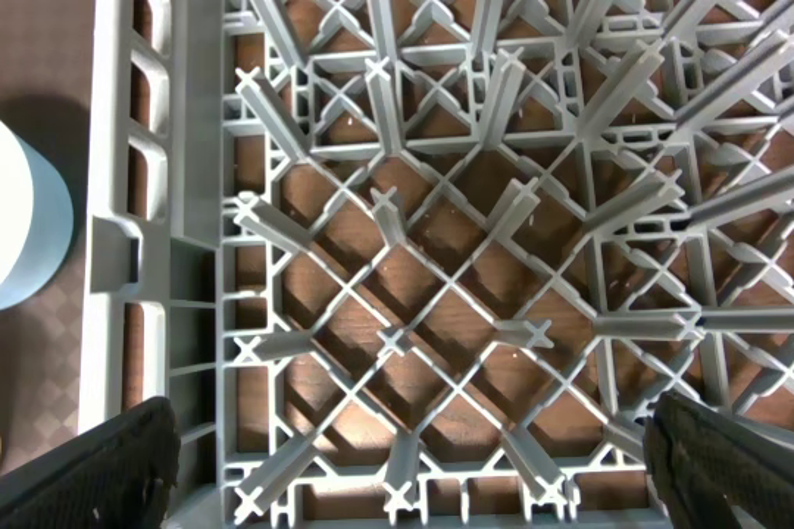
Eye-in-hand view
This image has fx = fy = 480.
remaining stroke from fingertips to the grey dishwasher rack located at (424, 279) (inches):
6.3
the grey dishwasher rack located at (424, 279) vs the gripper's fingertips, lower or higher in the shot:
higher
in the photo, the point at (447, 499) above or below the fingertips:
below
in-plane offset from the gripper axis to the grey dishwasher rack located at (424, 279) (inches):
right 0.4 / down 1.7
